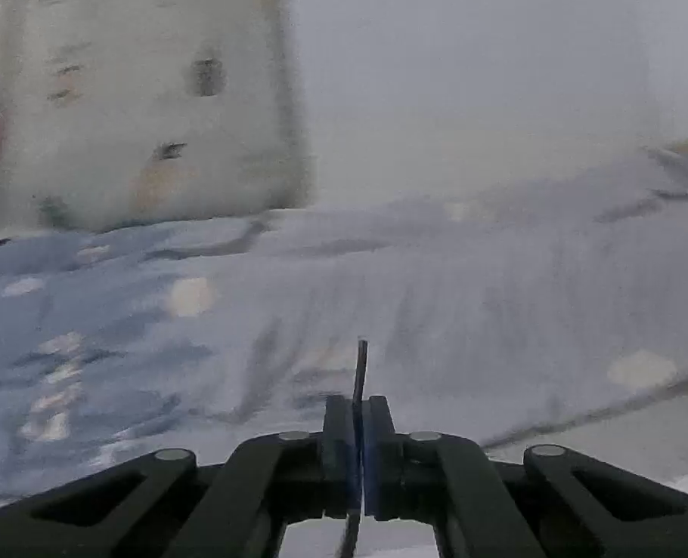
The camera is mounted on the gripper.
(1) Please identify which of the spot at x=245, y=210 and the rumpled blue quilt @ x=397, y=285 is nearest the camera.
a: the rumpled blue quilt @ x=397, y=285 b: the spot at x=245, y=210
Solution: a
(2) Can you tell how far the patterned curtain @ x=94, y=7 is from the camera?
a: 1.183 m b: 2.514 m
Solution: a
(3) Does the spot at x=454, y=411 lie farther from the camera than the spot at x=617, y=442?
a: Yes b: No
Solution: a
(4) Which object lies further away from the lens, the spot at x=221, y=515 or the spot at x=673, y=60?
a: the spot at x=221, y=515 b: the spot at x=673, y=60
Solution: b
